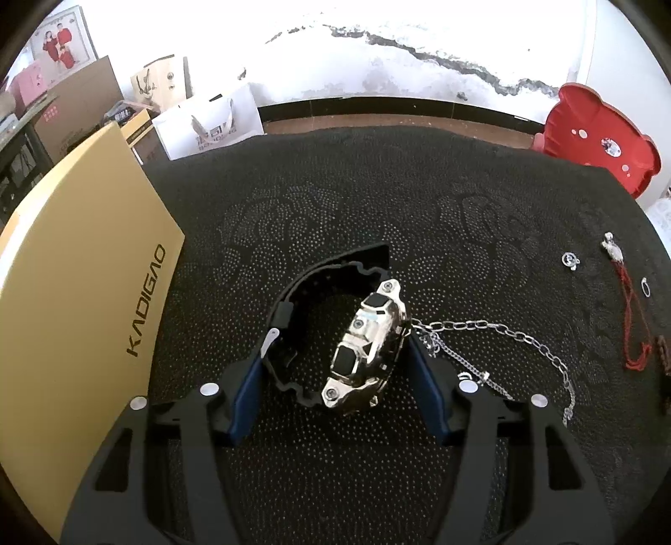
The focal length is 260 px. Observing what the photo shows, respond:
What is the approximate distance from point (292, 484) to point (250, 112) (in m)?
1.211

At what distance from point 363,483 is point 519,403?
0.077 metres

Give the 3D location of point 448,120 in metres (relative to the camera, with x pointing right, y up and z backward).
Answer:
(0.637, 0.862, -1.170)

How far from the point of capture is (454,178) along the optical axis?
0.633 ft

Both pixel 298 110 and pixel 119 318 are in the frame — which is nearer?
pixel 119 318

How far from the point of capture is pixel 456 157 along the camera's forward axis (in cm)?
21.1

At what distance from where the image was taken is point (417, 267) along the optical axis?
0.149 metres

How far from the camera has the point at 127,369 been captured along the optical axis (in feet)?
0.323

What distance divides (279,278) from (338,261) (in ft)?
0.146

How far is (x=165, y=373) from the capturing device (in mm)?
121

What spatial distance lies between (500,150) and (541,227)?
0.119m

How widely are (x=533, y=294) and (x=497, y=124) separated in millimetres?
1613

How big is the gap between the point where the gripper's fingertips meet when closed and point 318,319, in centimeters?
1.4

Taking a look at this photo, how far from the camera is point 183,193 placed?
0.211 m

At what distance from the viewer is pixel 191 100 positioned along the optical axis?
2.725ft

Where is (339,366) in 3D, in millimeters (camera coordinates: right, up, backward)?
(1, -30, -79)

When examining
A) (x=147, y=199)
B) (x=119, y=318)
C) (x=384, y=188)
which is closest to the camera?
(x=119, y=318)

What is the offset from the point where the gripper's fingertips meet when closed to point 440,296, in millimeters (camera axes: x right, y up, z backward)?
(60, 21, -7)

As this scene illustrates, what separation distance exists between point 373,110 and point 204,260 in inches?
54.20

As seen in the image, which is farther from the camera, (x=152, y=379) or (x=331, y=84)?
(x=331, y=84)

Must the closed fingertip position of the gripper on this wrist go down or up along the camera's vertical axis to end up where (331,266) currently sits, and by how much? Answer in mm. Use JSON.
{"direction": "up", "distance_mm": 38}

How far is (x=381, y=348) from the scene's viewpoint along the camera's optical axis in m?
0.084

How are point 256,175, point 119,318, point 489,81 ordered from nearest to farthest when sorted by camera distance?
point 119,318
point 256,175
point 489,81

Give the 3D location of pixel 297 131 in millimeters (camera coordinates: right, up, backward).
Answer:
(-189, 710, -1141)

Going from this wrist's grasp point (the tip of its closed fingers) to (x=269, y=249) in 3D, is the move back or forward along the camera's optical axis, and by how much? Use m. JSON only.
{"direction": "forward", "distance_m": 0.033}

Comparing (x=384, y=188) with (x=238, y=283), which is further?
(x=384, y=188)

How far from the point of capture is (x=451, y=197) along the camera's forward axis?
0.180m
